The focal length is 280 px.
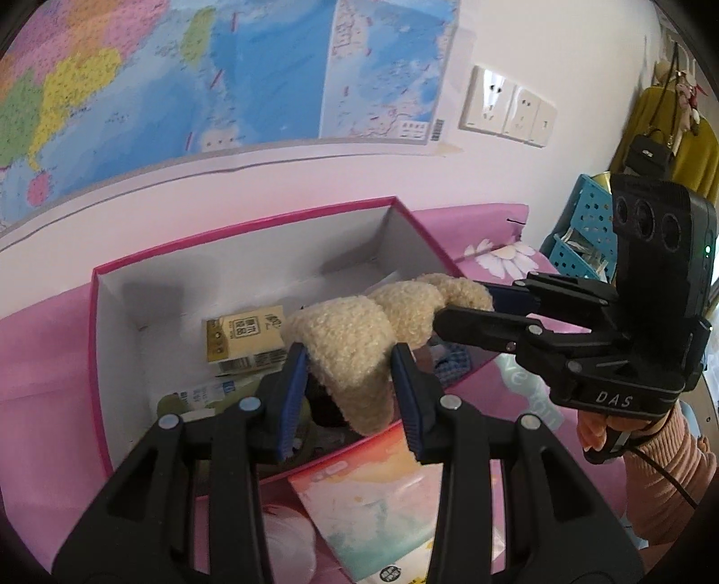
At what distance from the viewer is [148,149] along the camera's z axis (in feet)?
0.520

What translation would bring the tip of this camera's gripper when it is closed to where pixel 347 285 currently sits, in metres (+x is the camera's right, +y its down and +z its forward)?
(-0.001, -0.032, 0.169)

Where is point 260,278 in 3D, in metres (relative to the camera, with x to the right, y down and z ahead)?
(-0.084, -0.004, 0.257)

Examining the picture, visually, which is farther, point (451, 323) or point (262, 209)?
point (262, 209)

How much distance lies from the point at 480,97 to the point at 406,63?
0.386ft

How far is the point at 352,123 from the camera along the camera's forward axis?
230 mm

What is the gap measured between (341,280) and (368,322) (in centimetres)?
18.6

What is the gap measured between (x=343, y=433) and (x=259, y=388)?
13.5 centimetres

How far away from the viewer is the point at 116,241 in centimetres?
19.3

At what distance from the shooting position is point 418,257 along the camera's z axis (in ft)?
0.829

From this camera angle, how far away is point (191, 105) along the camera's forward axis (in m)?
0.153

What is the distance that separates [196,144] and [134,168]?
0.191 feet

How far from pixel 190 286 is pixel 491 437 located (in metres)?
0.242

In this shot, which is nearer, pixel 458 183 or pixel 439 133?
pixel 439 133

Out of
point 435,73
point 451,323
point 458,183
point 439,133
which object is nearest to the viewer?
point 451,323

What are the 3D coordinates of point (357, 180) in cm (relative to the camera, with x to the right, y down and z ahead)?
(1.0, -11.0, 28.4)

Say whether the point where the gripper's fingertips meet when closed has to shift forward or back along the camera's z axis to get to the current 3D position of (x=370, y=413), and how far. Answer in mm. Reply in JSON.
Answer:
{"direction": "back", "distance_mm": 19}

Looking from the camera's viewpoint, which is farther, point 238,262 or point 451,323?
point 238,262

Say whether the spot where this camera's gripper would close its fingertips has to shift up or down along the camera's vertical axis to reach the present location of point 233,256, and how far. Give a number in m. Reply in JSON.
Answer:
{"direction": "up", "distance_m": 0.057}

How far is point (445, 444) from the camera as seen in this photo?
0.209 feet

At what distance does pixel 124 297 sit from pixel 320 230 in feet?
0.625

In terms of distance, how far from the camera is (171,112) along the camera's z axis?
0.148m

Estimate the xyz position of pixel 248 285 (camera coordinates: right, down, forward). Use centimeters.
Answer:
(-9.7, 0.3, 25.5)

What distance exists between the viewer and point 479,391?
9.59 inches

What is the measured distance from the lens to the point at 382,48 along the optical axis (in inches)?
7.04

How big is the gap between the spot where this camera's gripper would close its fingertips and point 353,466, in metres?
0.081

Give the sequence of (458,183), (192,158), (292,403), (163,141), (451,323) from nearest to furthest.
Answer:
(292,403) < (451,323) < (163,141) < (192,158) < (458,183)
